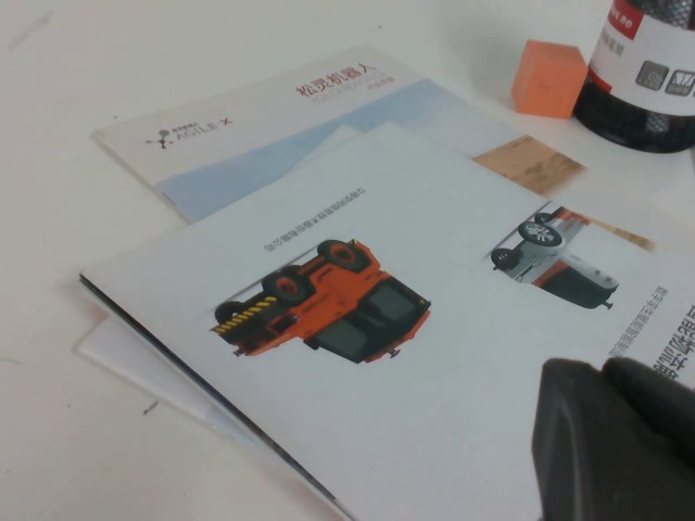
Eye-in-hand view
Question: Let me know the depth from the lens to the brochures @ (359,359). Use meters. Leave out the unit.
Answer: 0.273

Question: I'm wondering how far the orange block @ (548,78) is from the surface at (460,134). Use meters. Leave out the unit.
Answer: 0.071

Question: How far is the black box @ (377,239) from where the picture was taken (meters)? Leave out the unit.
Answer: Not in this picture

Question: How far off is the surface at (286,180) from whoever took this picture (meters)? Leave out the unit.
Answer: 0.365

